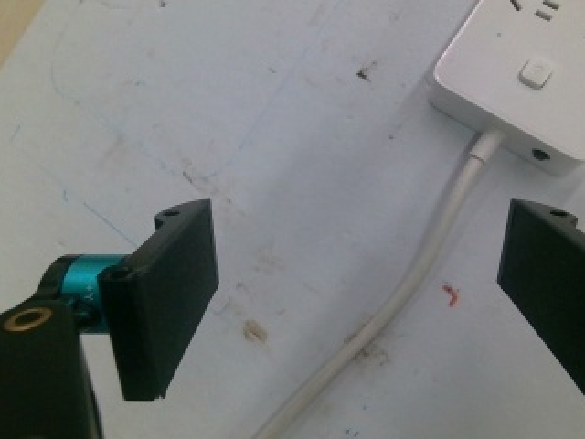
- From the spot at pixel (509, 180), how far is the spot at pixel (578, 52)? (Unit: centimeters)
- Looks like 6.7 cm.
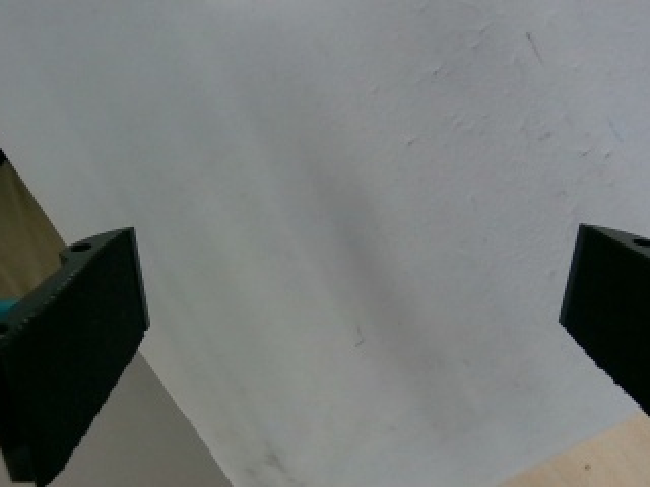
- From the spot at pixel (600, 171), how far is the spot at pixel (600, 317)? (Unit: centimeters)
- Looks like 14.7 cm.
